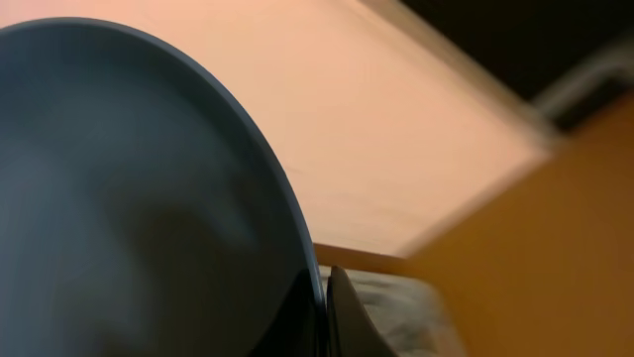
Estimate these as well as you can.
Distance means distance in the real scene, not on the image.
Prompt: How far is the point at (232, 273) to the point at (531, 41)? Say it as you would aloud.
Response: forty-eight centimetres

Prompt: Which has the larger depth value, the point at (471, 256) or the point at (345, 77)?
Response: the point at (471, 256)

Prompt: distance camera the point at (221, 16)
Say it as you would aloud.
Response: twenty-eight centimetres

